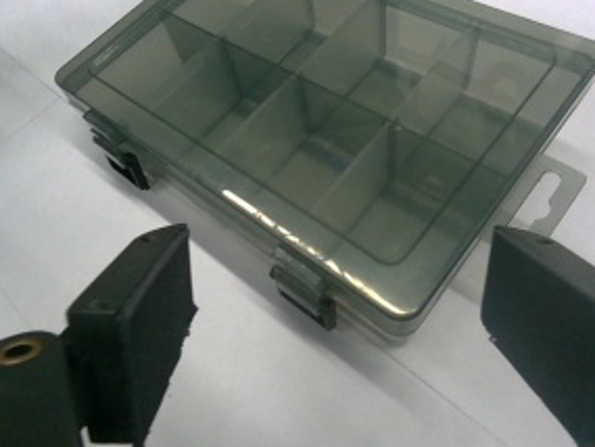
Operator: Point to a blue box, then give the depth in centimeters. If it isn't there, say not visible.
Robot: not visible
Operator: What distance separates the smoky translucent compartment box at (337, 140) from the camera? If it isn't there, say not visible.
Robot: The smoky translucent compartment box at (337, 140) sits about 21.7 cm away.
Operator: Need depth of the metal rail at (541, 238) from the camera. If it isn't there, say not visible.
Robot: not visible
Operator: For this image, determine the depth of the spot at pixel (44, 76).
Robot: Its depth is about 29.1 cm.
